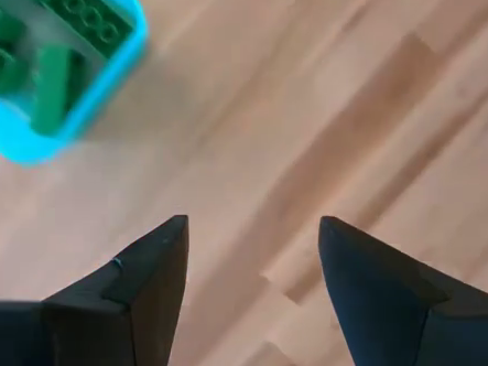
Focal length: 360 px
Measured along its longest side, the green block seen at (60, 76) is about 0.063 m.
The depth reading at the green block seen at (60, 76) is 0.250 m.
